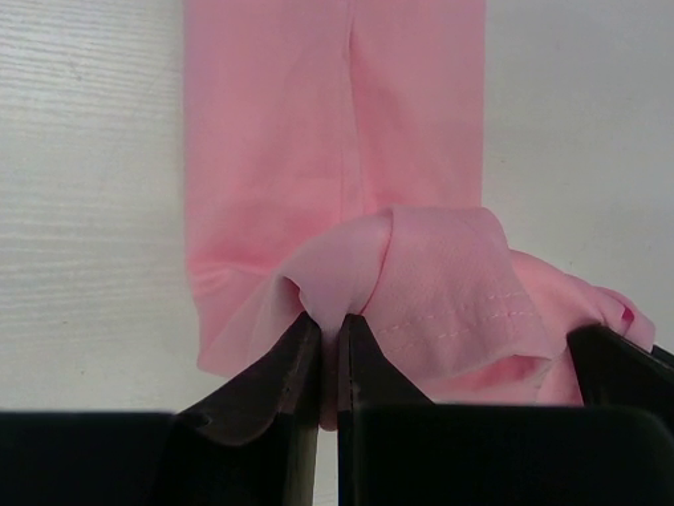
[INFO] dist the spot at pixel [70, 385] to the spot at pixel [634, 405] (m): 0.243
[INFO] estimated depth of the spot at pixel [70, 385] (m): 0.252
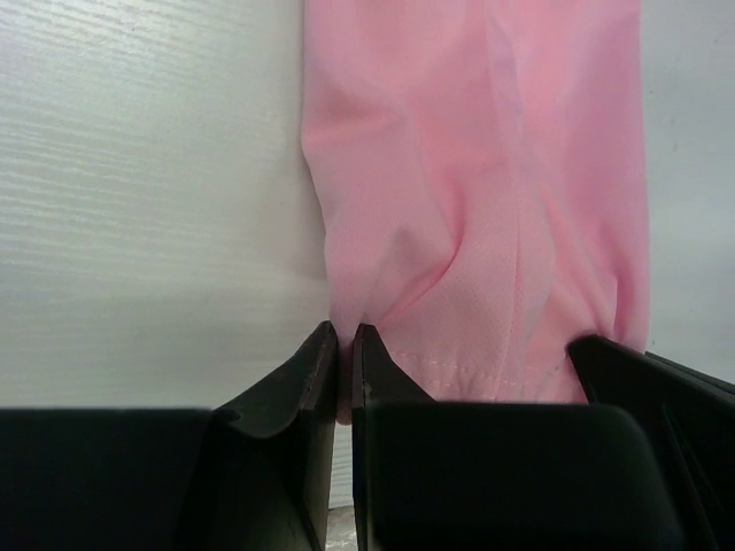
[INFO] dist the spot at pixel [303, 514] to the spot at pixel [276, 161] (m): 0.134
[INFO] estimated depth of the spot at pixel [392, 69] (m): 0.177
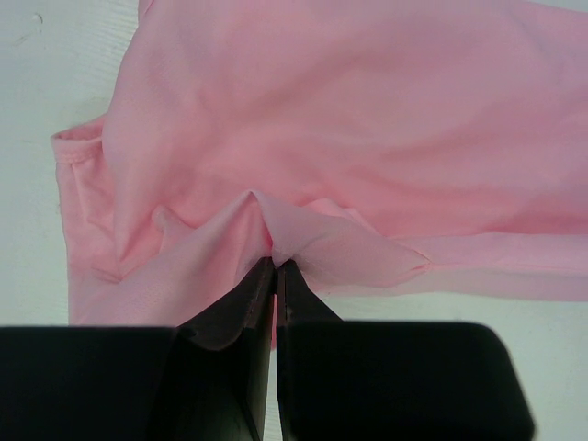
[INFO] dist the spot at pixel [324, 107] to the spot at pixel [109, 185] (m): 0.136
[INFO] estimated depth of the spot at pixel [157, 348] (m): 0.033
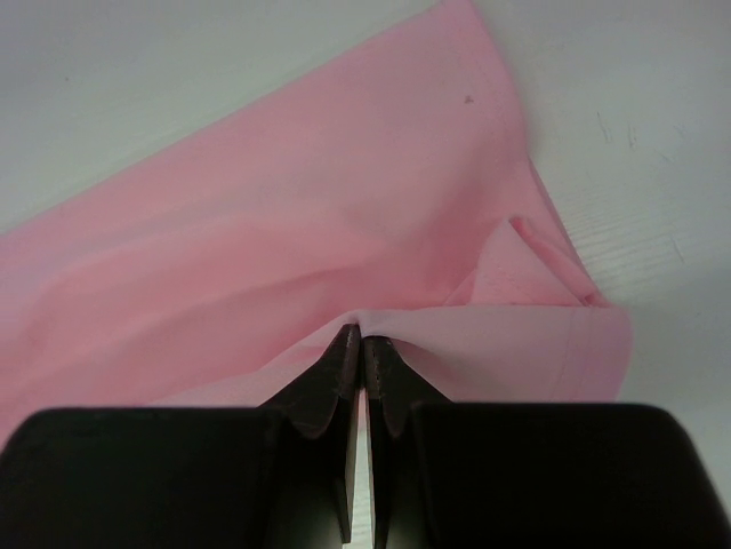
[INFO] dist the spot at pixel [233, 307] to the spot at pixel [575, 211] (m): 0.170
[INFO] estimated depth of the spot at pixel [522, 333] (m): 0.203
